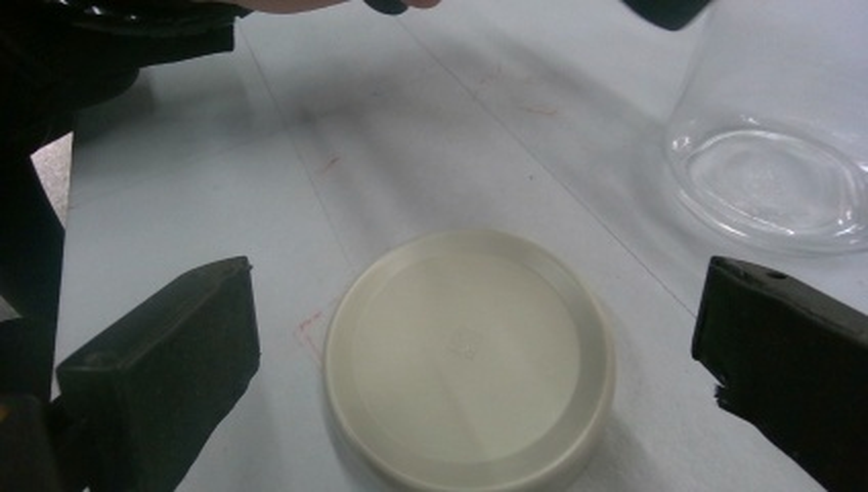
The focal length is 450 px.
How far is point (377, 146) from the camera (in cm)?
21.1
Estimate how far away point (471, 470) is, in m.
0.104
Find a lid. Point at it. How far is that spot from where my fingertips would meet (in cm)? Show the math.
Where the fingertips would meet: at (468, 271), depth ≈ 11.2 cm
Lid: at (471, 355), depth ≈ 12.2 cm
Ahead = object depth - fingertip depth = 12.2 - 11.2 = 1.0 cm
Right of the fingertips ≈ 0.2 cm
Down from the fingertips ≈ 2.4 cm
Straight-line distance = √(ahead² + right² + down²) = √(1.0² + 0.2² + 2.4²) = 2.6 cm
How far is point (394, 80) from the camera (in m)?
0.244
